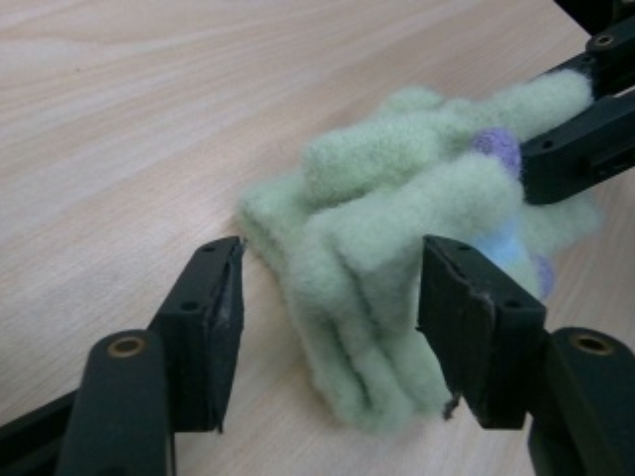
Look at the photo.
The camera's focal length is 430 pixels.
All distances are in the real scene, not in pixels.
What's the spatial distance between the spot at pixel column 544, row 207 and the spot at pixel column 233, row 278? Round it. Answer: 0.10 m
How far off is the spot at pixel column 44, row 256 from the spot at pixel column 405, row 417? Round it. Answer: 0.11 m
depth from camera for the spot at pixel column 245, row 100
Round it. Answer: 0.17 m
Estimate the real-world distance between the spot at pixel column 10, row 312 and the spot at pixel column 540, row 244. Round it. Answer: 0.15 m
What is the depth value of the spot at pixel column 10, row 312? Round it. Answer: 0.11 m
